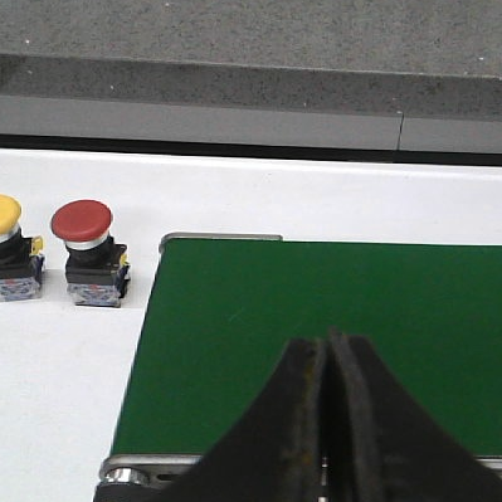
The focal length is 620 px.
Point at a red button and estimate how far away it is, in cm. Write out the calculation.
Position in the image: (79, 220)
Opposite edges: (52, 220), (111, 220)
Size in the image = 111 - 52 = 59 px
Actual size ~ 3.7 cm
Depth = focal length * actual size / size in the image = 620 * 3.7 / 59 = 38.9 cm
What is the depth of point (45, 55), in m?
0.517
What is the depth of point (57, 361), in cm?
41.4
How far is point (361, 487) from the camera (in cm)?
7.2
